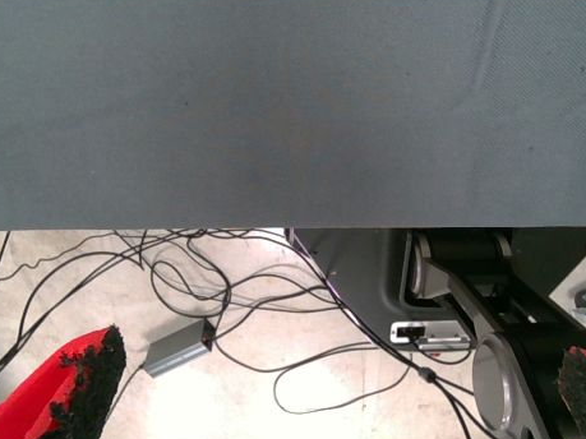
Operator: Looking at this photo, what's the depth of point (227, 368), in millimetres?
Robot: 1580
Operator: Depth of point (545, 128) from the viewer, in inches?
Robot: 9.0
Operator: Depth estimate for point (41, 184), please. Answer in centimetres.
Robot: 24.0
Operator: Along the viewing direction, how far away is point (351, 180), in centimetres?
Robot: 24.1
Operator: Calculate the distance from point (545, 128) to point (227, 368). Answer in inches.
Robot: 58.4
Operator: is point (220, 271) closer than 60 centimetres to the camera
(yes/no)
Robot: no
